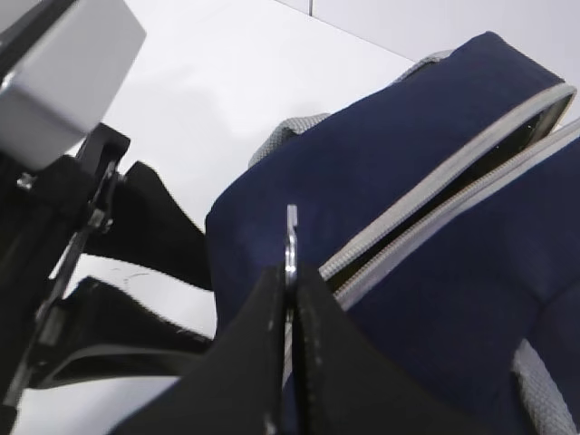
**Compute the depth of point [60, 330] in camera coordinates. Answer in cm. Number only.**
14.9

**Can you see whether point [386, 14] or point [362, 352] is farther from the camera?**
point [386, 14]

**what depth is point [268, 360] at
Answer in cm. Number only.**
7.5

